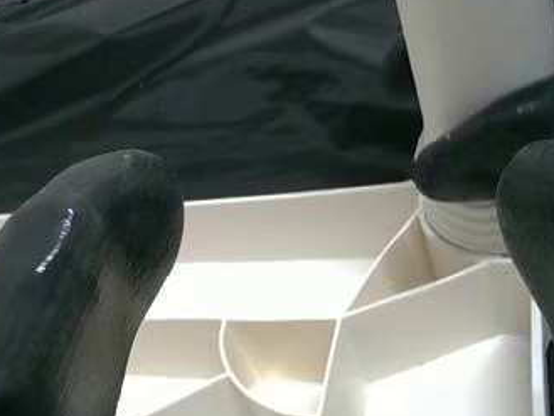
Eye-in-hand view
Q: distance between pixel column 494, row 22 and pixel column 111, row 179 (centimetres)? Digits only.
10.9

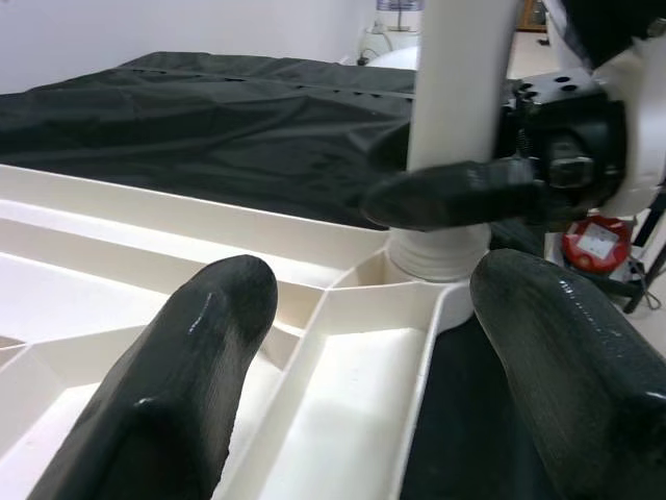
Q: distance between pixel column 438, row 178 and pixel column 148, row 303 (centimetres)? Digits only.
15.7

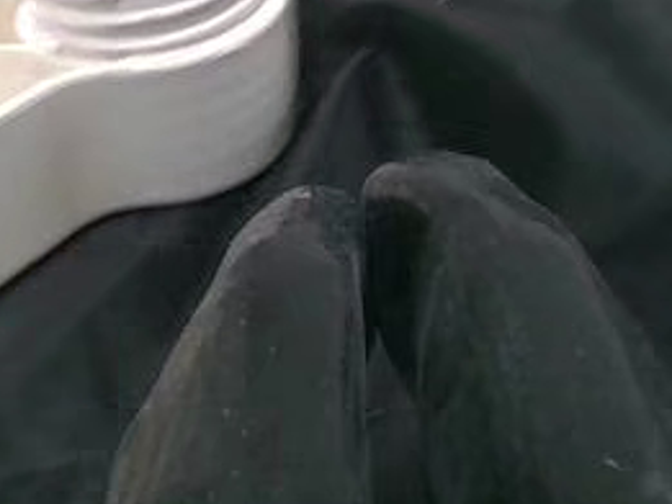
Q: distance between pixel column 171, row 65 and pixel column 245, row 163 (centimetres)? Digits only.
2.3

